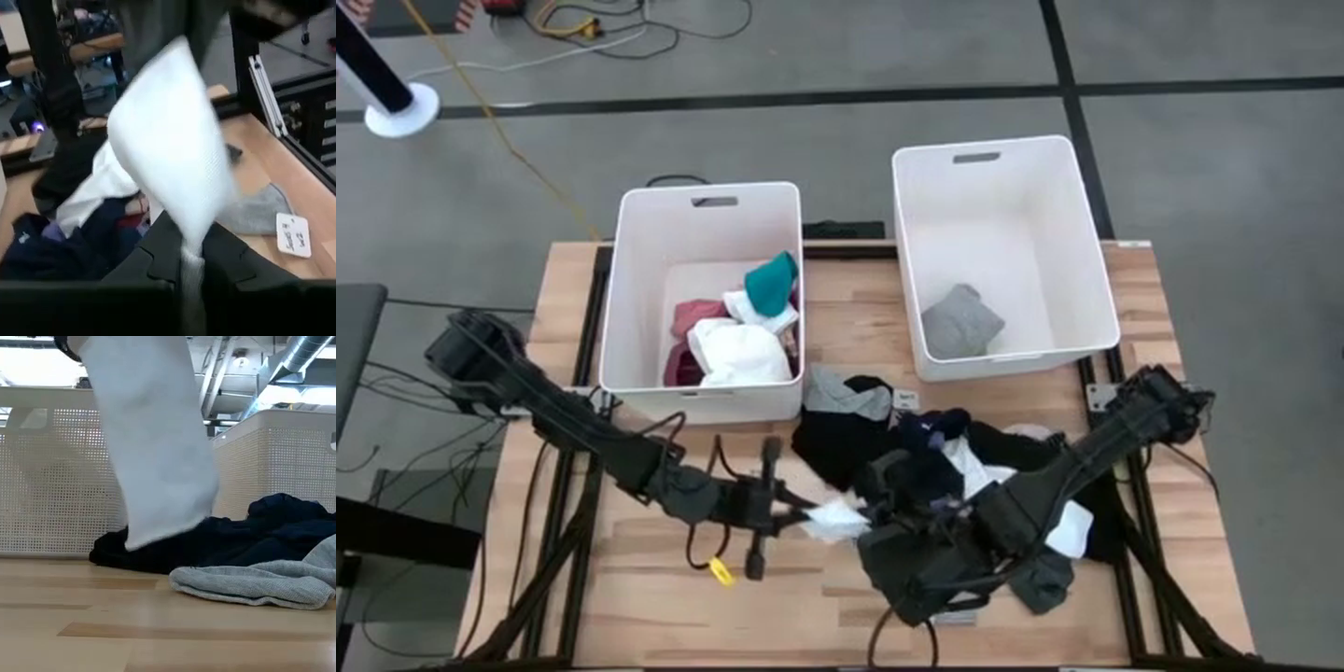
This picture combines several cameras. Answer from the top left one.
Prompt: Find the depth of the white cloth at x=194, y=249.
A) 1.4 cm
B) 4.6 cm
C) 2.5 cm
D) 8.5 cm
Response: D) 8.5 cm

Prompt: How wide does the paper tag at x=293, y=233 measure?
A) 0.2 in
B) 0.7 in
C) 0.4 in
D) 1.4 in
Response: D) 1.4 in

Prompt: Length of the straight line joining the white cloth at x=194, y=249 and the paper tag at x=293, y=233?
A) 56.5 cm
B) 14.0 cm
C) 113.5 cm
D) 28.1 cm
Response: D) 28.1 cm

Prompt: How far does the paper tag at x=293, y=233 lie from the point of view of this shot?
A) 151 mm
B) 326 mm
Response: B) 326 mm

